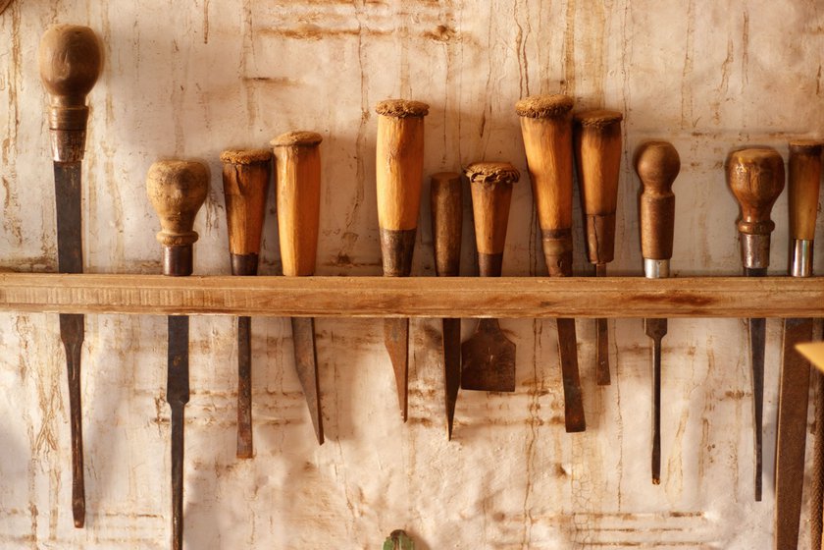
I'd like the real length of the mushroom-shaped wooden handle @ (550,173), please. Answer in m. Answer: 0.129
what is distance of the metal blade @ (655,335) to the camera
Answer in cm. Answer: 88.8
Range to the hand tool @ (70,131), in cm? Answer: 84.7
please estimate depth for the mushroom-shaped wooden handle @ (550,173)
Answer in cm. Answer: 85.4
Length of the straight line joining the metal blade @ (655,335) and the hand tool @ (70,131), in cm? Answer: 45.3
